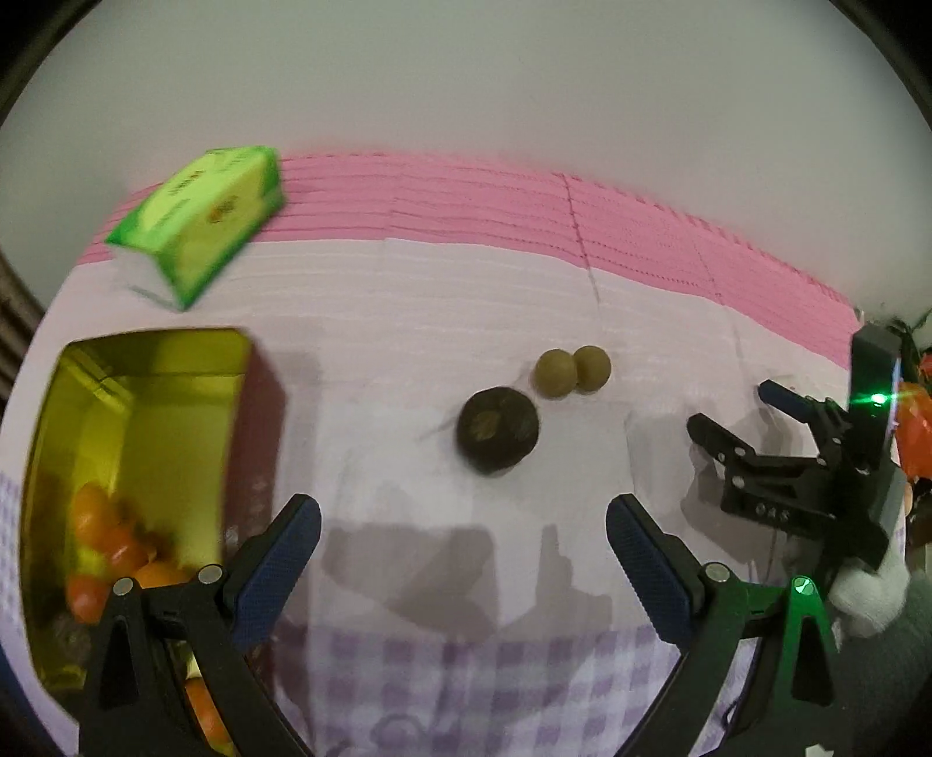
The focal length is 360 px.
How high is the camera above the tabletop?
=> The camera is at 173 millimeters.
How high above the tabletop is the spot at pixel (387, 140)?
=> It's 18 millimeters up.
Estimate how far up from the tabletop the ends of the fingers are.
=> The drop is 42 millimeters.
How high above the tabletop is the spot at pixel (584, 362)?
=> Its height is 17 millimeters.
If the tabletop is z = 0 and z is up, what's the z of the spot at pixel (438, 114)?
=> Its height is 51 millimeters.
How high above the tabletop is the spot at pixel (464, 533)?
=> It's 0 millimeters up.
